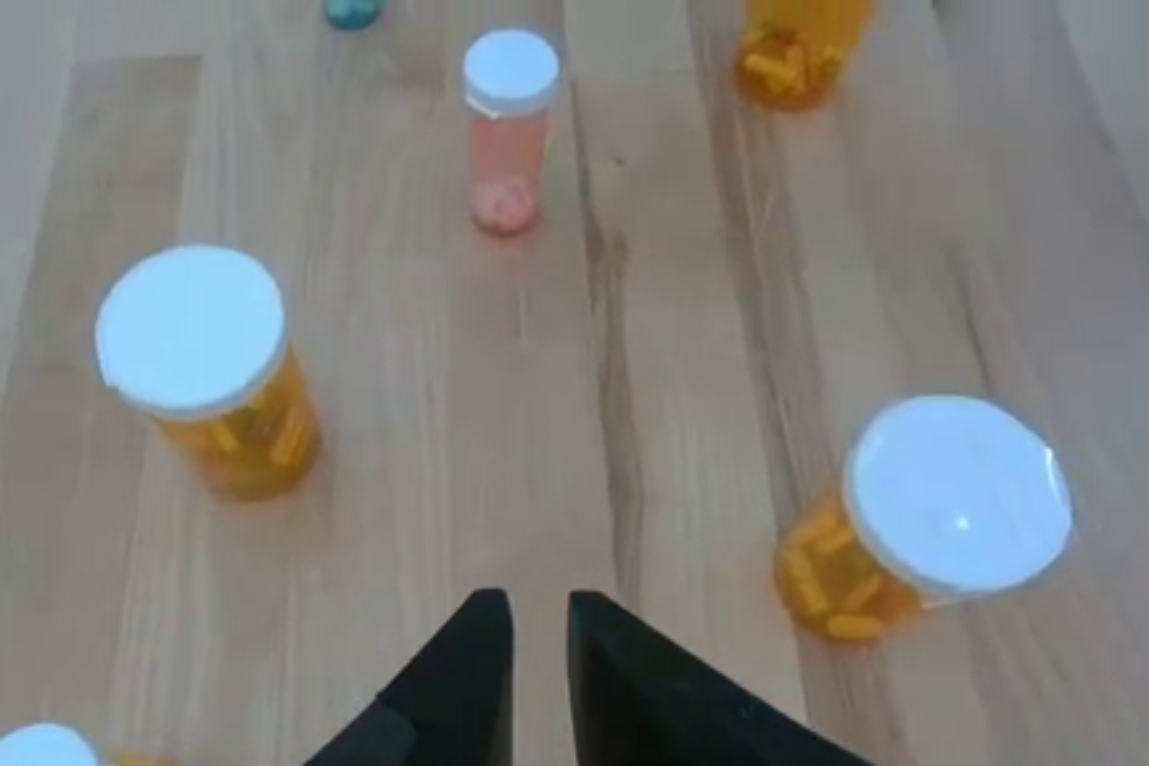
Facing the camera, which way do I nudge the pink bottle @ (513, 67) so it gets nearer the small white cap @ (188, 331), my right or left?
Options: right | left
right
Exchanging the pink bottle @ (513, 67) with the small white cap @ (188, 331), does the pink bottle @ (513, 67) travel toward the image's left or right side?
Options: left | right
left
